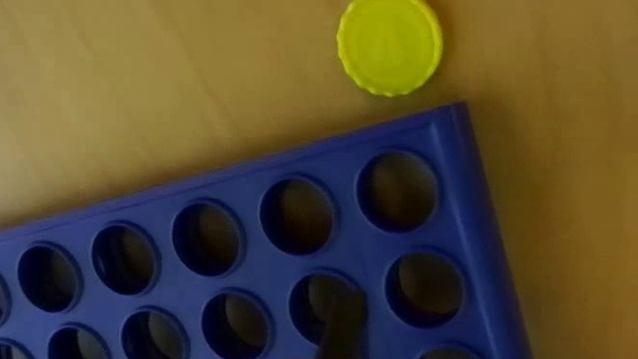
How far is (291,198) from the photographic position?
24.0cm

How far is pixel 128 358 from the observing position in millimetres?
260

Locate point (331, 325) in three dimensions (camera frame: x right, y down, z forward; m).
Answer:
(0.003, 0.028, 0.136)

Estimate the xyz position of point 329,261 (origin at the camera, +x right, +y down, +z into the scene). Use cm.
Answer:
(0.4, 2.6, 22.5)

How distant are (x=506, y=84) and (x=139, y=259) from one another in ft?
0.478

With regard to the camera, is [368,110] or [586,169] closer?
[586,169]

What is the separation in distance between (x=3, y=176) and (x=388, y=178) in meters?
0.154

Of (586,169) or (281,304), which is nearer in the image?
(586,169)

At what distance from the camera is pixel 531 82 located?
20.5 centimetres

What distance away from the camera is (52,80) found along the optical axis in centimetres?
26.9

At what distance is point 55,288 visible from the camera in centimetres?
27.9

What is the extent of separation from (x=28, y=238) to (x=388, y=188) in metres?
0.133

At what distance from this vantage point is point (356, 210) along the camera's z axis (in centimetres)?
21.7

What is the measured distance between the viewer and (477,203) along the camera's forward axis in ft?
0.670

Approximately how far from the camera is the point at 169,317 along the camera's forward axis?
0.249 meters

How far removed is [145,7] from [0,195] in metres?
0.103

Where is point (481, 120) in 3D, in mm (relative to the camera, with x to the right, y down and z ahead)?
(50, -18, 213)

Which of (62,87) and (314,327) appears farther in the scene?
(62,87)

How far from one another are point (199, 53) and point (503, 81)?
0.330ft

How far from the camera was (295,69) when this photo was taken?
23.2 centimetres

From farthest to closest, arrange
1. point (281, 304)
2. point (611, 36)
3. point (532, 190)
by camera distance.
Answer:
point (281, 304)
point (532, 190)
point (611, 36)

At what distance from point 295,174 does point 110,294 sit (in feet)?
0.280

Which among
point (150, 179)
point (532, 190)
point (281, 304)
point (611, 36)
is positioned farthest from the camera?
point (150, 179)
